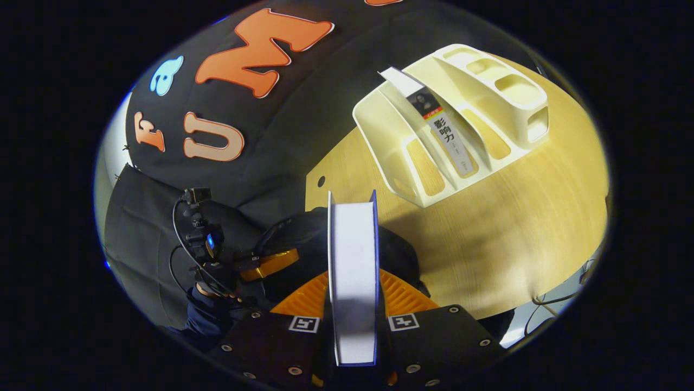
How far away from the viewer does the point at (x=430, y=132) sit, in mm?
378

How far is the point at (x=209, y=153) from me, looking through this camera, in mm?
566

How far away from the viewer does the point at (x=355, y=323) sit, in mm?
98

I want to know how far the point at (x=254, y=160) is from the camera. I need it in mm.
700

